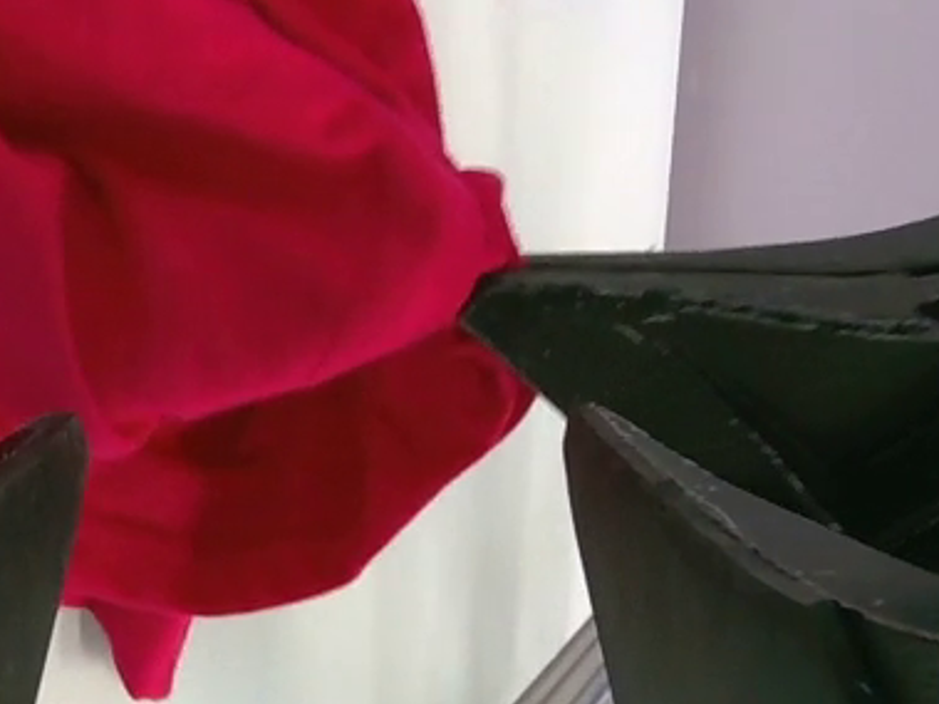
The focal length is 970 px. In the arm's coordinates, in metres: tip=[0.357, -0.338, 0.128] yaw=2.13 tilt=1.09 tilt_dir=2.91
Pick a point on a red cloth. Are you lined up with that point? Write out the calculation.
Red cloth: at (149, 88)
Spot straight below the gripper: (162, 398)
Offset right in the image ~ 0.006 m
Offset up in the image ~ 0.054 m
Image right, in the arm's axes = (cos(yaw), sin(yaw)) = (cos(2.13), sin(2.13)) = (-0.531, 0.848)
Image up, in the arm's axes = (-sin(yaw), cos(yaw)) = (-0.848, -0.531)
Move = offset right * image right + offset up * image up = 0.006 * (-0.531, 0.848) + 0.054 * (-0.848, -0.531) = (-0.049, -0.024) m
Target = tip + move = (0.357, -0.338) + (-0.049, -0.024) = (0.308, -0.362) m
Distance to move = sqrt((-0.049)**2 + (-0.024)**2) = 0.055 m
Lined up (within 0.02 m)? 0.055 >= 0.02, so no
